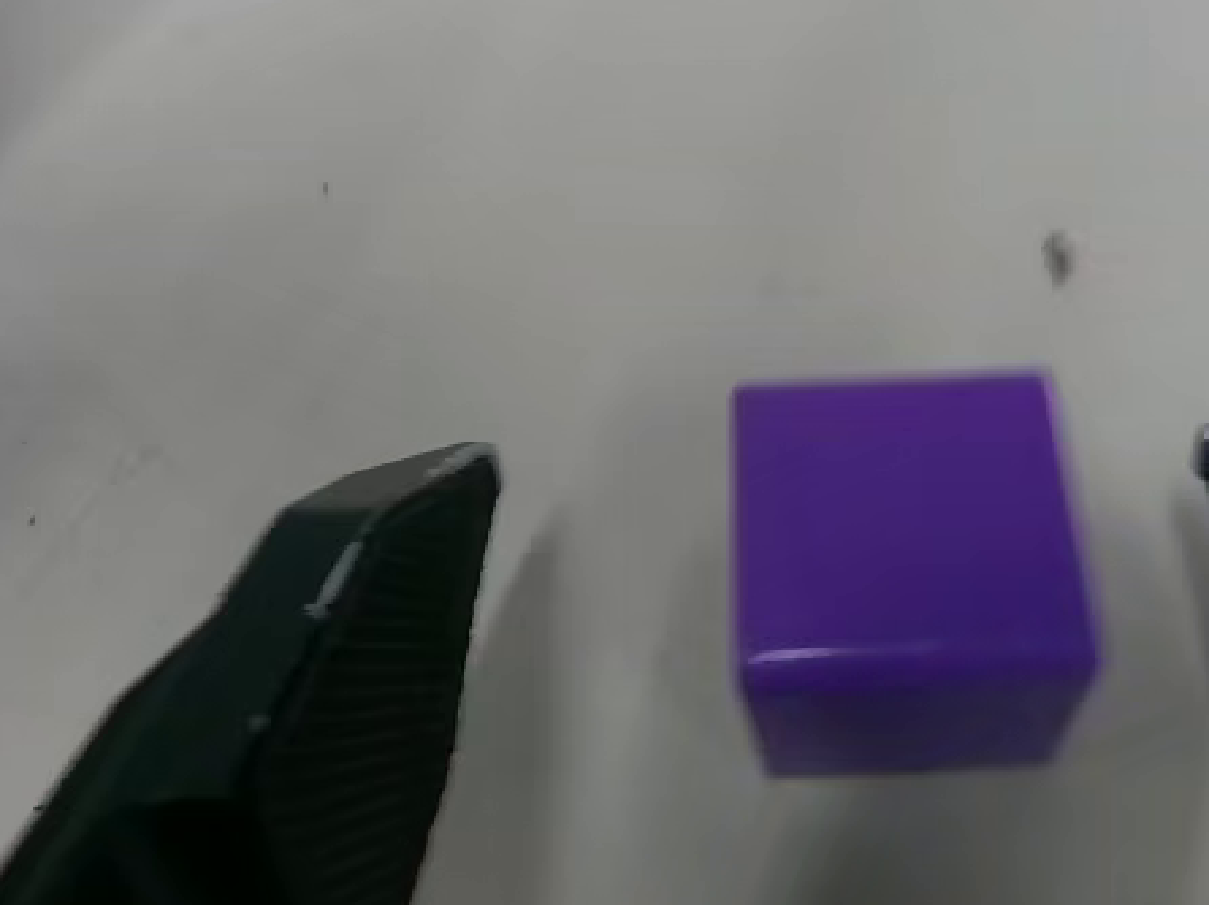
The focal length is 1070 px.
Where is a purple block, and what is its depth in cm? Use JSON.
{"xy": [904, 562], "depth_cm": 8.6}
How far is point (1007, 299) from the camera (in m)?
0.136
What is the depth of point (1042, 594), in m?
0.083
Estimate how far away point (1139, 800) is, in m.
0.101
